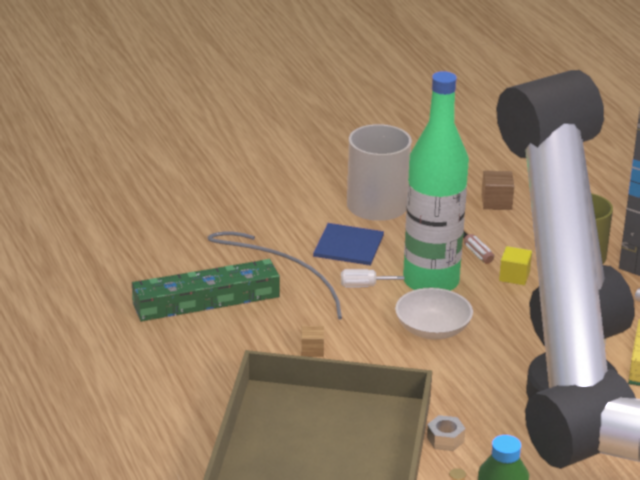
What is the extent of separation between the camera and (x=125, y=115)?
2.729m

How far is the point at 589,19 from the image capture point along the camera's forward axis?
3053 mm

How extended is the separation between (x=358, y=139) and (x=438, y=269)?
276 mm

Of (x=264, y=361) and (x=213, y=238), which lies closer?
(x=264, y=361)

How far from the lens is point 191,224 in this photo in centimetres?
246.7

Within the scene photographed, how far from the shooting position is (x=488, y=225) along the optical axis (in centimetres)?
248.1

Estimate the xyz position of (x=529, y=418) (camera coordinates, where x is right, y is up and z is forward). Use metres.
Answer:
(0.226, -0.192, 1.911)

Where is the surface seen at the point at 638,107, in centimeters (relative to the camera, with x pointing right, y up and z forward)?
(50.0, 20.8, 278.6)

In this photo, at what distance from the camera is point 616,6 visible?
3.100 metres

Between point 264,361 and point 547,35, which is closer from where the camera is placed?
point 264,361

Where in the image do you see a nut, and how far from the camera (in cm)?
[446,433], 205.6 cm

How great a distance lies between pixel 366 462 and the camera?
2.036m

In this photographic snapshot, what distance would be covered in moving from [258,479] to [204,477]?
0.084 metres

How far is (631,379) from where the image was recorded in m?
2.170

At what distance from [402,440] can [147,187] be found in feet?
2.183

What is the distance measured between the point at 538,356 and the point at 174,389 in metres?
0.445

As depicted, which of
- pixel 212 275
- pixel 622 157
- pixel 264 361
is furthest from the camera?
pixel 622 157

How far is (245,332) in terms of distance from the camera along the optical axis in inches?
88.67
